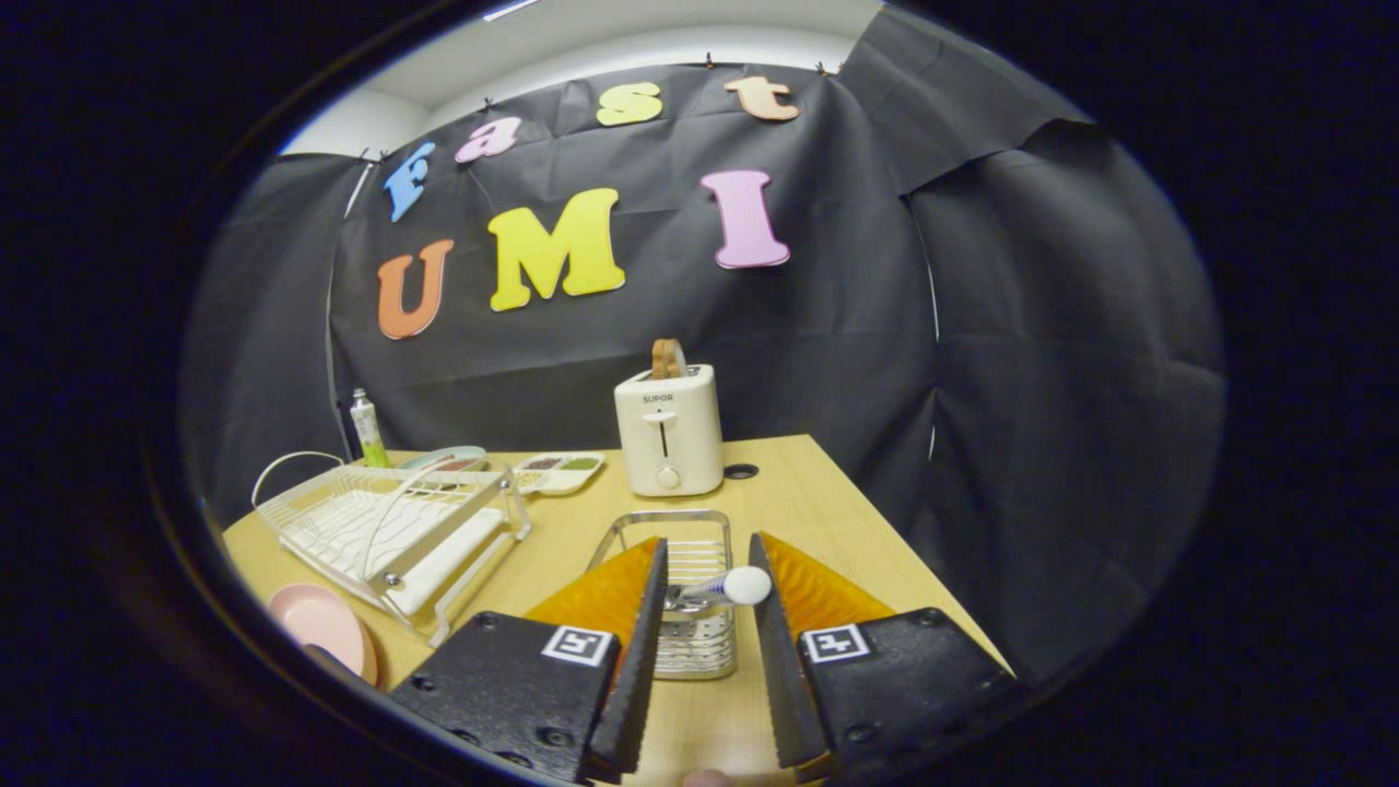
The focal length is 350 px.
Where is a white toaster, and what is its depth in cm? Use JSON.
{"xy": [669, 429], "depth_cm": 41.2}
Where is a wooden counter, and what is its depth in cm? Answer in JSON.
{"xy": [830, 514], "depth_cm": 33.7}
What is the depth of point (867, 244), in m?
0.69
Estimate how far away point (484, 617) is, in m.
0.06
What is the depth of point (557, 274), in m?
0.70
